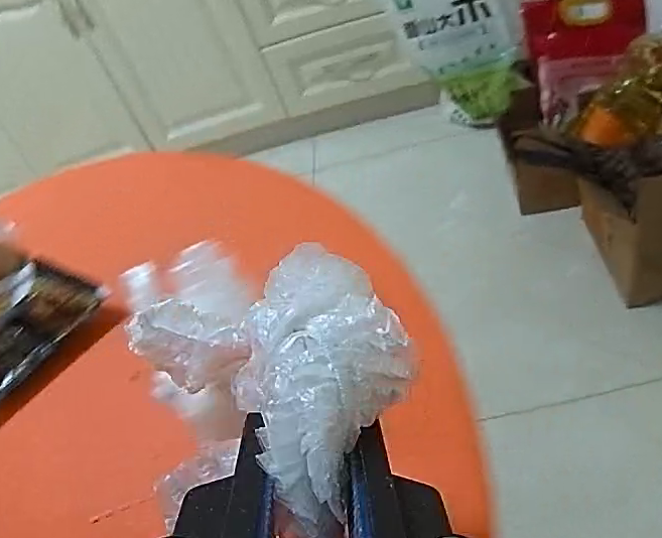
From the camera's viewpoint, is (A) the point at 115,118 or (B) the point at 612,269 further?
(A) the point at 115,118

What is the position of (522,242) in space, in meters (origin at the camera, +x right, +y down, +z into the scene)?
(0.374, -0.053, 1.180)

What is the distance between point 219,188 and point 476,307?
838 mm

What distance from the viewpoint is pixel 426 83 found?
1543 millimetres

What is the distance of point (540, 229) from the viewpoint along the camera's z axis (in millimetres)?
1187

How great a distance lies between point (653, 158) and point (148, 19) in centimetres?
120.6

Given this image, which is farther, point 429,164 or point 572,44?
point 429,164

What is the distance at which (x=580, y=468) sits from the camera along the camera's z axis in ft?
2.767

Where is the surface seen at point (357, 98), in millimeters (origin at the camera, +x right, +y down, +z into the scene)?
(70, -442, 1576)

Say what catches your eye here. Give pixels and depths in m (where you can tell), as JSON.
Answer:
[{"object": "crumpled clear plastic wrap", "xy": [327, 366]}, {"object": "round orange table", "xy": [71, 537], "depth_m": 0.215}]

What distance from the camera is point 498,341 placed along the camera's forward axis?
1047 millimetres

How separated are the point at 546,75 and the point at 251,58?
0.759 metres

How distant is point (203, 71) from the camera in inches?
60.52

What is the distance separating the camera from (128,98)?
5.220 feet

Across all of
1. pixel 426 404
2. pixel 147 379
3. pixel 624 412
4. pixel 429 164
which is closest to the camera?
pixel 426 404

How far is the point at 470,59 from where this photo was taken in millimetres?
1356

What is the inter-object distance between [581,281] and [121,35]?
48.55 inches

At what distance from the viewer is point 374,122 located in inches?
63.31
